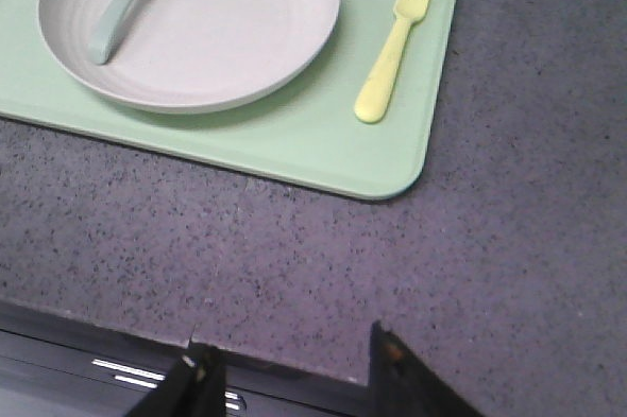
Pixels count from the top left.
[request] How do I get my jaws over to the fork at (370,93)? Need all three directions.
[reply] 2.3 inches right / 1.3 inches up / 11.5 inches forward.
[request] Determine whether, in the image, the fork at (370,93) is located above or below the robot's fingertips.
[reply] Above.
